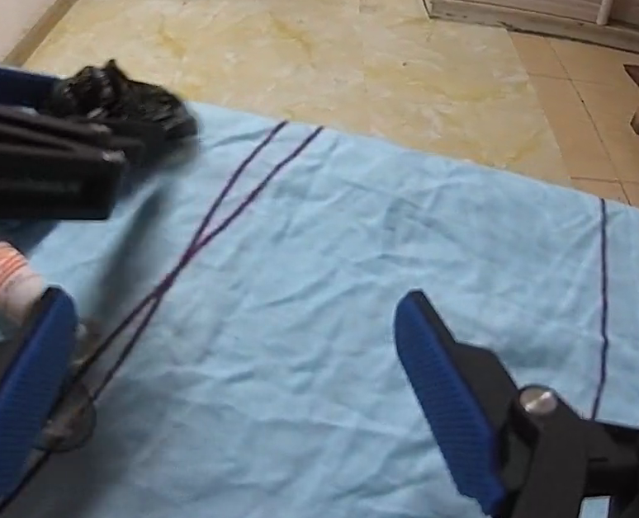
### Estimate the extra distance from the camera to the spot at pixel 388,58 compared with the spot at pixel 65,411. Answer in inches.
roughly 56.5 inches

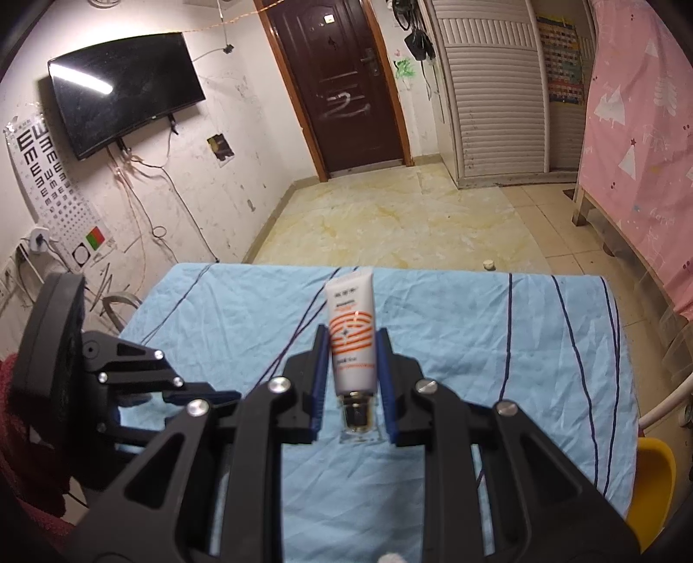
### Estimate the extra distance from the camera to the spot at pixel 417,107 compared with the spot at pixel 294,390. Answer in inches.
roughly 72.0 inches

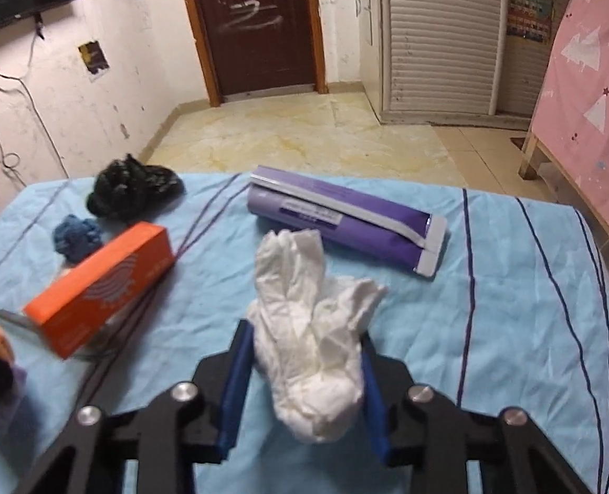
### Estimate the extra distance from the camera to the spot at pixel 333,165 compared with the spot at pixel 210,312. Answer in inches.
roughly 55.6 inches

